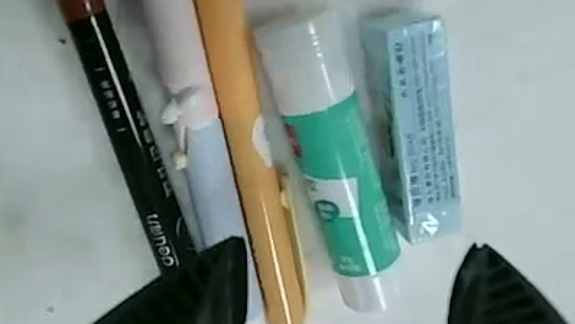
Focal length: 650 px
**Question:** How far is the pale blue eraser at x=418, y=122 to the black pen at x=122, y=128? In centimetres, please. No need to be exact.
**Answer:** 8

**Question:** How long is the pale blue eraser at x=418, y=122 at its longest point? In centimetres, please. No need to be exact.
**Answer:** 7

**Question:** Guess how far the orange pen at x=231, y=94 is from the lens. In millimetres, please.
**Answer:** 164

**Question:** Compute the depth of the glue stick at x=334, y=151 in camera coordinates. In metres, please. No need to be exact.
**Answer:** 0.17

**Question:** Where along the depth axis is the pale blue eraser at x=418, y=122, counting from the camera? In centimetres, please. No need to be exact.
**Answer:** 17

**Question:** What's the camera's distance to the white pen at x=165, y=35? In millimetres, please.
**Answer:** 159

